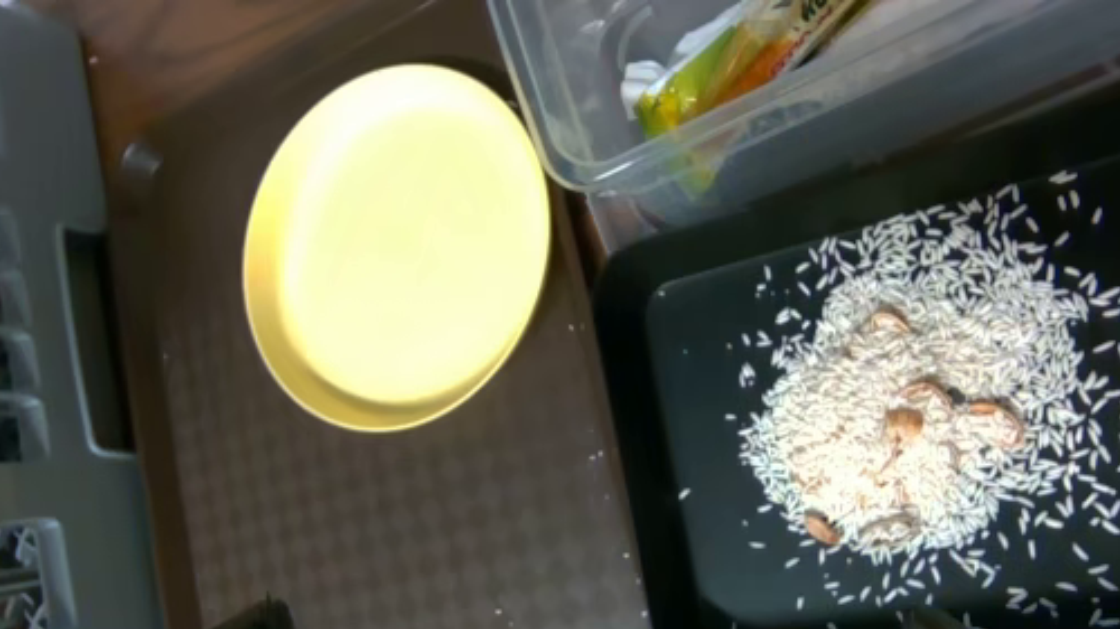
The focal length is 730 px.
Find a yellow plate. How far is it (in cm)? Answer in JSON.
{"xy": [397, 242], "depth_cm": 38.0}
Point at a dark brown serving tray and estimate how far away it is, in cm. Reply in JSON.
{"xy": [415, 585], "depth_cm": 36.8}
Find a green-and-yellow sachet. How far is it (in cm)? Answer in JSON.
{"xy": [740, 54], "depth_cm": 28.1}
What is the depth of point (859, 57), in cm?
21.2
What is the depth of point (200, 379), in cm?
43.3
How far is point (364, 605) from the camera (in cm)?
38.0
